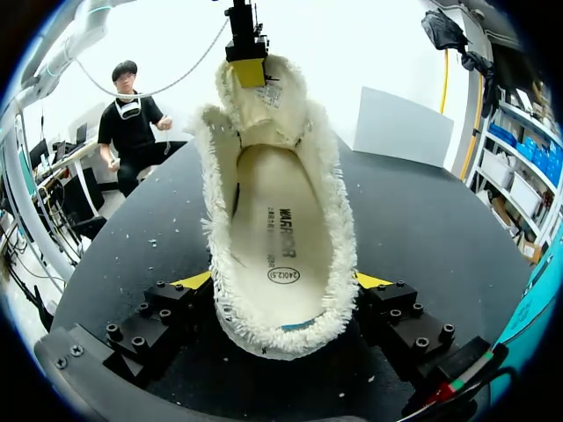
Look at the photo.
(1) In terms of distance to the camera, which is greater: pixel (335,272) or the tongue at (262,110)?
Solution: the tongue at (262,110)
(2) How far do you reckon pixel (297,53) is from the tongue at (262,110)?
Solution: 55.8 inches
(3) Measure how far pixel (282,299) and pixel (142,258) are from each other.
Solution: 4.9 inches
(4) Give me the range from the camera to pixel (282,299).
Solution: 3.4 inches
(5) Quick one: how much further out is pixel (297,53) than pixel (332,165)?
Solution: 37.2 inches
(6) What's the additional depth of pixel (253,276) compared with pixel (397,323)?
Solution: 1.8 inches
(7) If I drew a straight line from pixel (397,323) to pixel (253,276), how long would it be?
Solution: 3.0 inches
